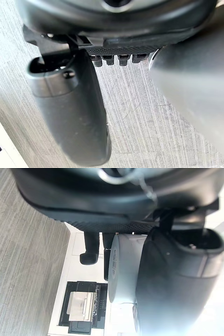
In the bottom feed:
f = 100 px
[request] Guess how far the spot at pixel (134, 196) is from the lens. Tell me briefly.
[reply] The distance between the lens and the spot at pixel (134, 196) is 4.2 centimetres.
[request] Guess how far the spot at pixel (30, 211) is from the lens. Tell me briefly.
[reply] The distance between the lens and the spot at pixel (30, 211) is 103.4 centimetres.
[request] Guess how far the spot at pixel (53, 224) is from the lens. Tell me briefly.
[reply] The distance between the lens and the spot at pixel (53, 224) is 143.1 centimetres.
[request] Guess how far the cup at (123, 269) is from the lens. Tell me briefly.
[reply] The distance between the lens and the cup at (123, 269) is 7.5 centimetres.
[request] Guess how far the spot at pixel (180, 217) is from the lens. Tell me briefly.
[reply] The distance between the lens and the spot at pixel (180, 217) is 4.5 centimetres.
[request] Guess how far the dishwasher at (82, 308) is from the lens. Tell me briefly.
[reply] The distance between the lens and the dishwasher at (82, 308) is 111.7 centimetres.
